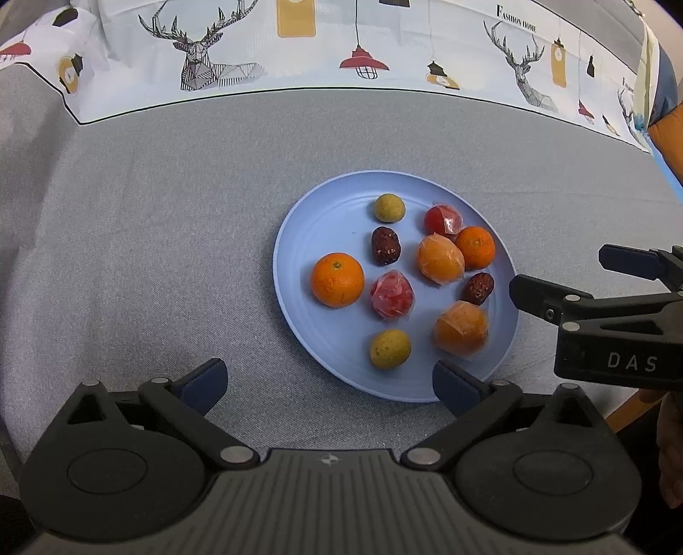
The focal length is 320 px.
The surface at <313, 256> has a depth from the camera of 0.245 m.
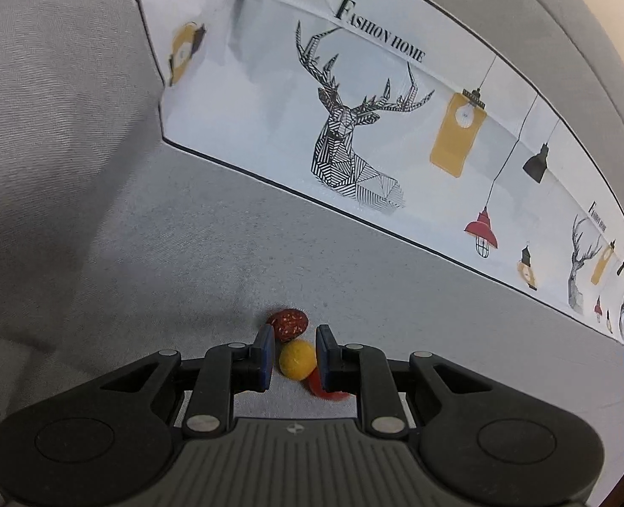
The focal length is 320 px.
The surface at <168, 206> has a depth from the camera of 0.230 m.
